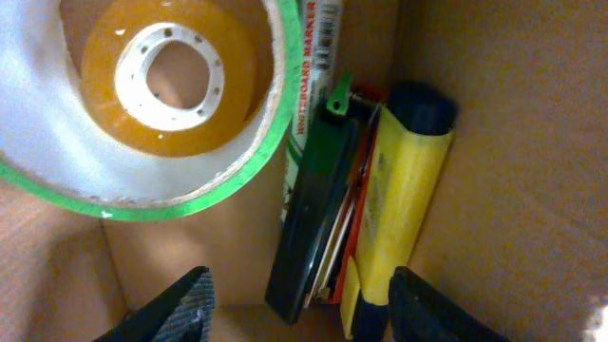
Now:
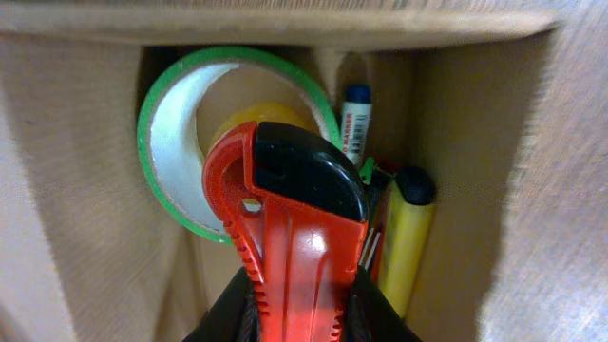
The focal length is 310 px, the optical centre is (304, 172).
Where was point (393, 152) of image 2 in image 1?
[375, 72]
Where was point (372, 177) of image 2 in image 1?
[350, 105]
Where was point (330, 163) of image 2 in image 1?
moved
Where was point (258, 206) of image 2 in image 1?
moved
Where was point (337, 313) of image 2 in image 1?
moved
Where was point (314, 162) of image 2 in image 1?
moved
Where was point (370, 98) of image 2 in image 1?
out of view
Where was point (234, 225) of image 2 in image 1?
moved
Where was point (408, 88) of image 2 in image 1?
out of view
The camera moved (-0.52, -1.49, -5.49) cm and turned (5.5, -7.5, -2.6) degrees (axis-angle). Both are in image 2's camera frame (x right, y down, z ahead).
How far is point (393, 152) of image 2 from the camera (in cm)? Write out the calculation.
Same point in image 1: (375, 72)
Lens distortion: small
With the camera's turn undone = (375, 72) rotated by (-5.5, 7.5, 2.6) degrees = (421, 105)
Shift in y = 105 − 152 = -47 px
Pixels from centre = 105 − 172 = -67 px
Depth = (focal length × move down − pixels from centre × move ahead) / shift = (310 × (-1.49) − (-67) × (-5.49)) / (-47) = (-461.9 − 367.83) / (-47) = -829.73 / (-47) = 17.7 cm
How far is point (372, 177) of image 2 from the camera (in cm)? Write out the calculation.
Same point in image 1: (350, 105)
Lens distortion: small
With the camera's turn undone = (350, 105) rotated by (-5.5, 7.5, 2.6) degrees = (394, 137)
Shift in y = 137 − 177 = -40 px
Pixels from centre = 137 − 172 = -35 px
Depth = (focal length × move down − pixels from centre × move ahead) / shift = (310 × (-1.49) − (-35) × (-5.49)) / (-40) = (-461.9 − 192.15) / (-40) = -654.05 / (-40) = 16.4 cm
